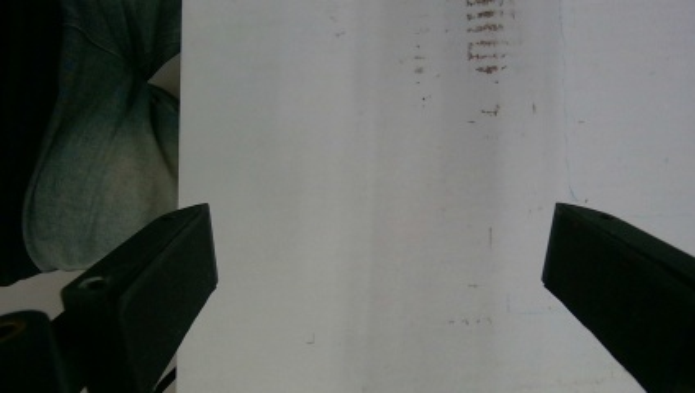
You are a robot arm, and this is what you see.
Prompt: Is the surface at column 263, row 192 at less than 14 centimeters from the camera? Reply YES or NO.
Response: NO

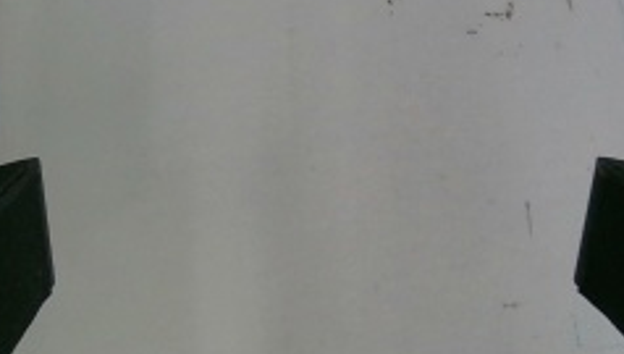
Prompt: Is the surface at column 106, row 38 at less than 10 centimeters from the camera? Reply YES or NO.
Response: NO

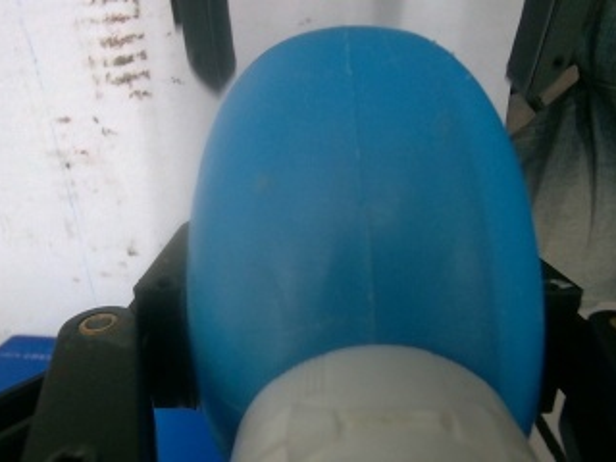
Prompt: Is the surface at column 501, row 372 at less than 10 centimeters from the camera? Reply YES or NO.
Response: YES

